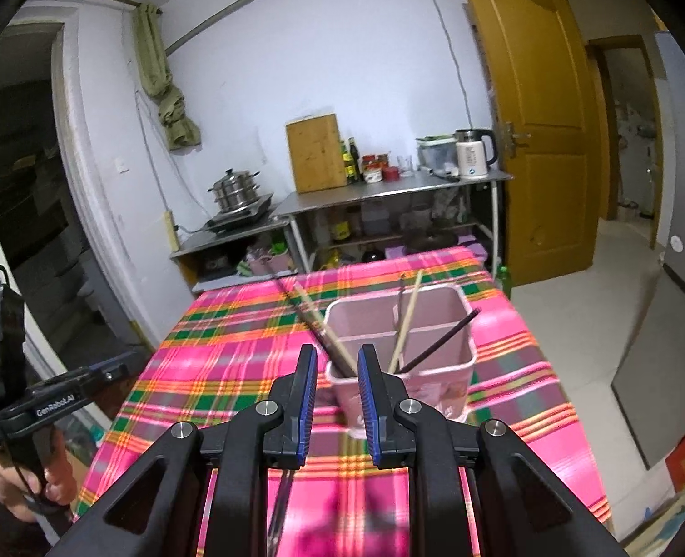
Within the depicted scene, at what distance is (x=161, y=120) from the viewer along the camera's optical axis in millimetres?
1279

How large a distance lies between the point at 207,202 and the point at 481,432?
6.528 ft

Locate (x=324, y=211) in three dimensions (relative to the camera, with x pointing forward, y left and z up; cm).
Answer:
(159.5, 10.6, 38.8)

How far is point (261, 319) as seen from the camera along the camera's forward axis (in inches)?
22.53

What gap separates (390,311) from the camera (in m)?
0.323

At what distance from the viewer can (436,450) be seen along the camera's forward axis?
0.060 metres

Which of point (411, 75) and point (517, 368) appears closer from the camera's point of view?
point (517, 368)

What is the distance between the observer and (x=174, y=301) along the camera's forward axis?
4.584ft

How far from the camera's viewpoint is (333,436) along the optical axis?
31.1cm

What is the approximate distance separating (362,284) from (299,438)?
550 millimetres

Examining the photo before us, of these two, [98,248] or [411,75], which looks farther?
[411,75]

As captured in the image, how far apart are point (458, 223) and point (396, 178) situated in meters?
0.462

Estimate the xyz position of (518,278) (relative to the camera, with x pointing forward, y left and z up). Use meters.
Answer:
(1.492, -1.099, 0.003)

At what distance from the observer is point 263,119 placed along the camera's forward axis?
1.477 m

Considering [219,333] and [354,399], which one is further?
[219,333]

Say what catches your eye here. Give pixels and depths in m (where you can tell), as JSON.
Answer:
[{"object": "cloth", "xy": [228, 356], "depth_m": 0.490}, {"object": "steel counter", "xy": [382, 186]}, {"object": "white kettle", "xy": [471, 156], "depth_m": 1.109}, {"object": "wooden board", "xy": [316, 154], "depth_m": 1.523}]

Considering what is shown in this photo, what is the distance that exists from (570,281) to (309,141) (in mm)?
1913

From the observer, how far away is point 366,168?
5.014 ft
